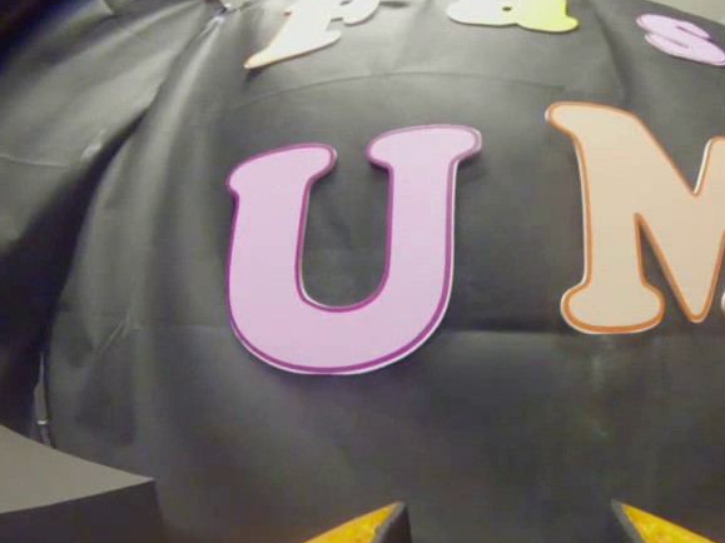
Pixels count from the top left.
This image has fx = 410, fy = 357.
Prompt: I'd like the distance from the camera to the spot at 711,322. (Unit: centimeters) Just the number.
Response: 30.9

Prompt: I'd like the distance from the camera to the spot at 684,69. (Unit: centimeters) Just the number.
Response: 43.7

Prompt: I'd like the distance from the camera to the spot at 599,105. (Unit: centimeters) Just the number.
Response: 42.3

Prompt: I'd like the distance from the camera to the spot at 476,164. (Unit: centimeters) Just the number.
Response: 42.7

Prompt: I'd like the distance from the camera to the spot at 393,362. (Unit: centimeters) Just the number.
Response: 38.1

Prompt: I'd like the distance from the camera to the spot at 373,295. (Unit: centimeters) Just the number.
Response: 40.5

